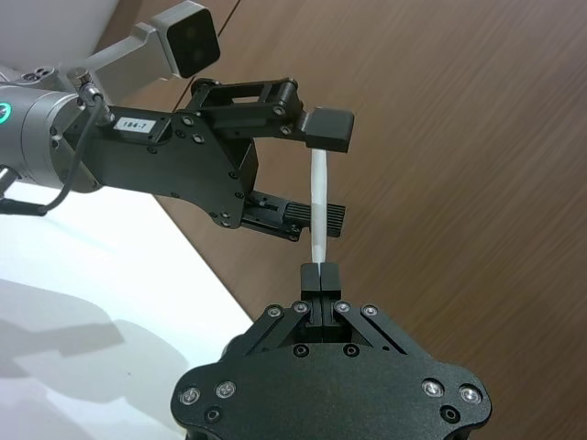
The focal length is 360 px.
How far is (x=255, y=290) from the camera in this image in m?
0.56

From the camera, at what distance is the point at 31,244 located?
40.6cm

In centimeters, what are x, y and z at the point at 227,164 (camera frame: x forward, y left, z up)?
(18.3, 3.5, 2.8)

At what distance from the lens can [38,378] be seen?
0.29 metres

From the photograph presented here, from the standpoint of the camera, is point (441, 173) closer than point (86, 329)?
No

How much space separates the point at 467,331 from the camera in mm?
402

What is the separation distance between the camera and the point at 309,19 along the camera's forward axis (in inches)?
22.93

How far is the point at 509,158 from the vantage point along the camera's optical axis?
0.40m

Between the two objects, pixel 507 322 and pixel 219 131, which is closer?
pixel 219 131

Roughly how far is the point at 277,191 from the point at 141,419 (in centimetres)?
34.9

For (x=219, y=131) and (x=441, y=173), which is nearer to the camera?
(x=219, y=131)

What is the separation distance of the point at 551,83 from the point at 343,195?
268 mm

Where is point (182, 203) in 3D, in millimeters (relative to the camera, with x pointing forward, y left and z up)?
(673, 210, 31)

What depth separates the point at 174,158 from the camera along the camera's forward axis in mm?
189

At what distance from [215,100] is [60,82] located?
0.477 ft

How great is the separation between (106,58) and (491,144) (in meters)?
0.40

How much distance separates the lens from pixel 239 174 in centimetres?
18.7

